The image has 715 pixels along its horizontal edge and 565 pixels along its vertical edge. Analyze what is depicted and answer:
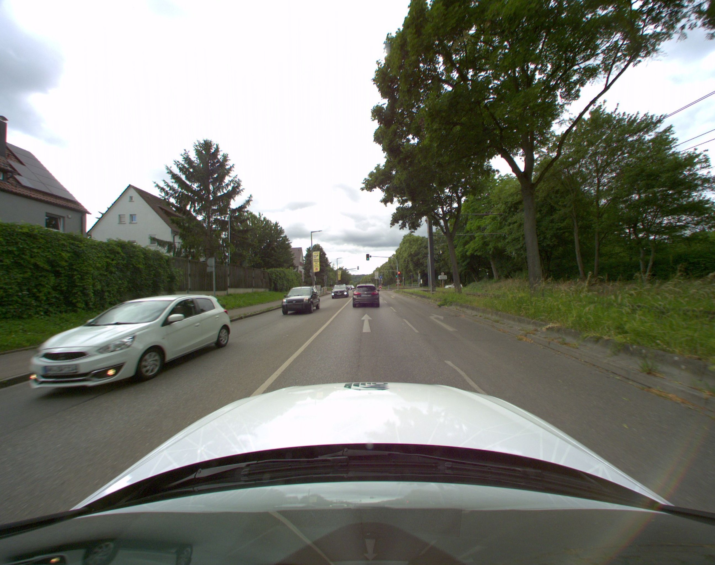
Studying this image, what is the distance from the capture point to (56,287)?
381 inches

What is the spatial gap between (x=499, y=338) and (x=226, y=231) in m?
25.7

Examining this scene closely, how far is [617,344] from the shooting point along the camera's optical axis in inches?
193

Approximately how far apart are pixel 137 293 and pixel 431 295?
1838 centimetres

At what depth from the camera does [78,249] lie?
33.9 ft

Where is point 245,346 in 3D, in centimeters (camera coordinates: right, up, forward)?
(-306, -170, 698)

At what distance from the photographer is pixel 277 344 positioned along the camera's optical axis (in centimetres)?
697

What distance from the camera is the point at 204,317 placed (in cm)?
643

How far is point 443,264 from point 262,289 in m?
45.4

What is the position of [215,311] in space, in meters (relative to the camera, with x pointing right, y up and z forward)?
(-3.84, -0.79, 7.01)

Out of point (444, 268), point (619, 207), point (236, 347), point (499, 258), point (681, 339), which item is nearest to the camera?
point (681, 339)

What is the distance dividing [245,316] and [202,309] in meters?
8.07

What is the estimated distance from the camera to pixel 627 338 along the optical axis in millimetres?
4838

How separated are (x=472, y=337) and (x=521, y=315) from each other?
249 centimetres

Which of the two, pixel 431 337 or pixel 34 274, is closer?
pixel 431 337

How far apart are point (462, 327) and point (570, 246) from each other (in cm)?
2729

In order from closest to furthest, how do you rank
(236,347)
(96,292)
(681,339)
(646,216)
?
(681,339)
(236,347)
(96,292)
(646,216)

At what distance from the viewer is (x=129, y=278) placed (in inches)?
510

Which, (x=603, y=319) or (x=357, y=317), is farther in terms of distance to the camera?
(x=357, y=317)

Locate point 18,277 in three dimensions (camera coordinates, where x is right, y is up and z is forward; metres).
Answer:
(-10.93, 0.12, 8.51)

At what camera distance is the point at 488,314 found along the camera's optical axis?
10676 millimetres

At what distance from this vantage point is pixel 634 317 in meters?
5.23

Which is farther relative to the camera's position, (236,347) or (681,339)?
(236,347)
